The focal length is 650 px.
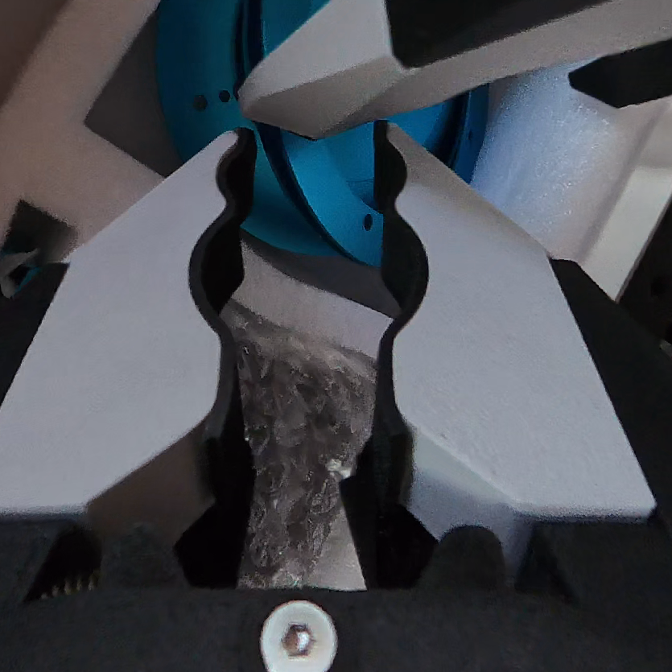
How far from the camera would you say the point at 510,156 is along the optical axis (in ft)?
0.663

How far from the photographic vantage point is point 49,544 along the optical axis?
6.6 centimetres

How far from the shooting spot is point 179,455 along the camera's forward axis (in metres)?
0.073

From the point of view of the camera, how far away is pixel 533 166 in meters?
0.191

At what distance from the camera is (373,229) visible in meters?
0.165

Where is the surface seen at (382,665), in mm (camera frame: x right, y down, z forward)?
(3, 24, 56)

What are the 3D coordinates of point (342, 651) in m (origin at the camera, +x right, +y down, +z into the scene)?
(0.000, 0.023, 0.057)

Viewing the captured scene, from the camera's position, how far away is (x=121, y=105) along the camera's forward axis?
0.173m

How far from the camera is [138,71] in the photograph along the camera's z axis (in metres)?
0.171

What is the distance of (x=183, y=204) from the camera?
104 mm

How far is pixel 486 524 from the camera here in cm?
7.1
